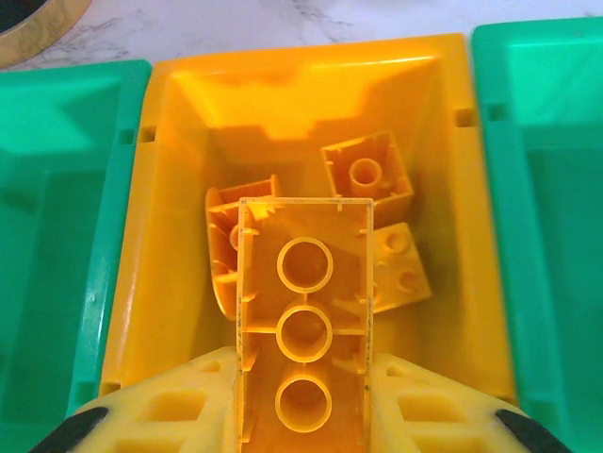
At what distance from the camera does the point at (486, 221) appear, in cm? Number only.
11.2

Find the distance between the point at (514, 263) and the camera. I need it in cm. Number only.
10.7

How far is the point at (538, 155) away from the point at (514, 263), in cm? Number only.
11.5

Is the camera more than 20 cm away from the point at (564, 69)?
No

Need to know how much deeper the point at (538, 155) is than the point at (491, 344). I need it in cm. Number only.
8.7

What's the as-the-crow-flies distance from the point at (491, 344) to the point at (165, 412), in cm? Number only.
8.6

